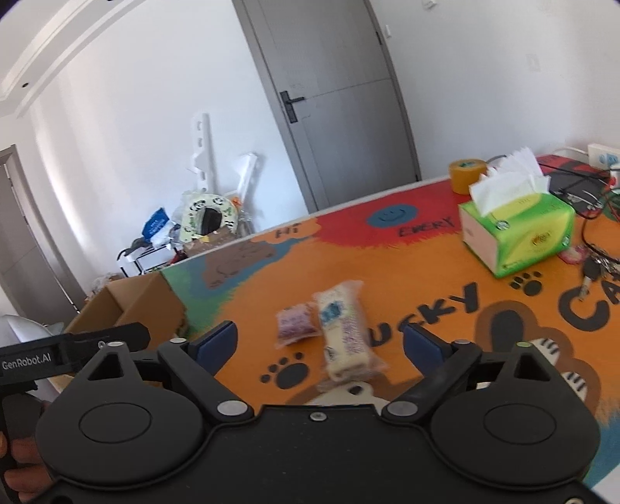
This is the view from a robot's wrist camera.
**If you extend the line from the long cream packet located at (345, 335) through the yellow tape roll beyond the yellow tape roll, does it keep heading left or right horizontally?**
right

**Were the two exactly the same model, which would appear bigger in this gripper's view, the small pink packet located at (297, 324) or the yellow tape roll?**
the small pink packet

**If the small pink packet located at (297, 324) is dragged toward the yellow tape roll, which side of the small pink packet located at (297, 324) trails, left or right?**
left

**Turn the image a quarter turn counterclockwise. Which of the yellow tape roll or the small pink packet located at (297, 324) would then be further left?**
the yellow tape roll

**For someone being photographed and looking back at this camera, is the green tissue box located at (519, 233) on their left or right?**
left

